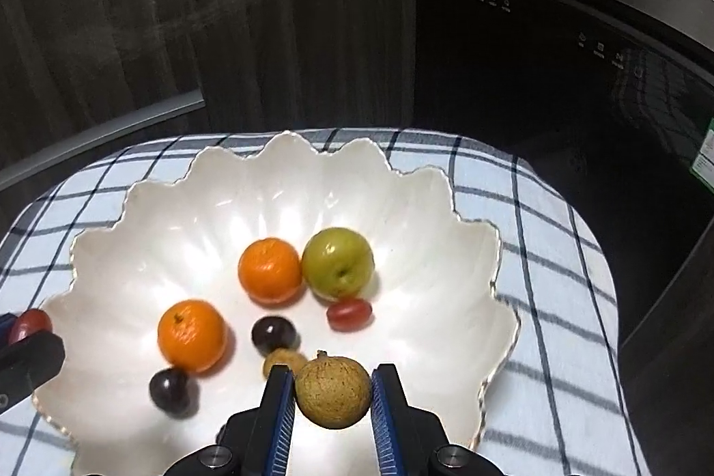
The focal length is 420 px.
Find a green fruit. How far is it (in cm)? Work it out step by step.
Pixel: (338, 263)
Edge pixels: (302, 263), (373, 263)
Size in the image = 373 - 302 = 71 px
True size ~ 4.5 cm
Depth = focal length * true size / size in the image = 420 * 4.5 / 71 = 26.6 cm
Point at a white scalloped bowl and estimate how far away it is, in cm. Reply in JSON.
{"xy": [179, 238], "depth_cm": 30.9}
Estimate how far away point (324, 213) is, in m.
0.32
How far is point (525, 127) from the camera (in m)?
0.54
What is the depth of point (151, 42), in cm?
55.8
